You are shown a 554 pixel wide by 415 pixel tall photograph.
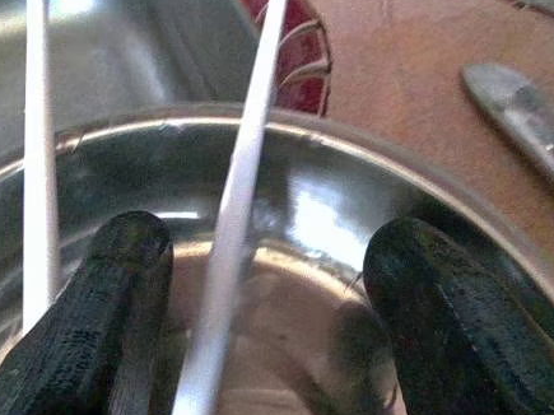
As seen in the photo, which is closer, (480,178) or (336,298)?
(336,298)

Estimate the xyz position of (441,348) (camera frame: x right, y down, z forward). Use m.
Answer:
(0.023, 0.020, 0.075)

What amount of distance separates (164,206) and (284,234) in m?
0.034

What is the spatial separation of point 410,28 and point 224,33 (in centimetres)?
8.3

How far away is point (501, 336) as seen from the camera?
0.220ft

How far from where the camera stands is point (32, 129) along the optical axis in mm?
125

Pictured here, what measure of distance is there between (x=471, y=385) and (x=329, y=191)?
66mm

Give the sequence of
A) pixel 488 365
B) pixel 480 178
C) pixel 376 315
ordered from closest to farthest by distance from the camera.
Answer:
pixel 488 365 → pixel 376 315 → pixel 480 178

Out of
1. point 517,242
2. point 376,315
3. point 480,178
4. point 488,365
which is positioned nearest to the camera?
point 488,365

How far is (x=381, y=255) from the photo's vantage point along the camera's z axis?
10.5 cm

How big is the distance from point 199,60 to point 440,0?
0.462 ft

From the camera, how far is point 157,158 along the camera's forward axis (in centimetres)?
13.0

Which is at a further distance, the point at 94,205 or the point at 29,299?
the point at 94,205

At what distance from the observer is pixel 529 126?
0.152m

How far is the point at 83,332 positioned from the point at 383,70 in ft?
0.441

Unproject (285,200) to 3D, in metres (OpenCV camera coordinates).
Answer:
(0.002, -0.002, 0.129)

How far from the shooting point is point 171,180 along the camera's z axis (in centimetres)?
13.4

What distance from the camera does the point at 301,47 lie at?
0.174 m

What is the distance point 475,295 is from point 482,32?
0.134 m

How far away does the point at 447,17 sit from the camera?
0.183m

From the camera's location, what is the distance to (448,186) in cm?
10.3

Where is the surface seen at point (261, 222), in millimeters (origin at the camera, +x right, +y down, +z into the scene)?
(-4, 4, 132)

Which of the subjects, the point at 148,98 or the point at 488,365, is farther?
the point at 148,98
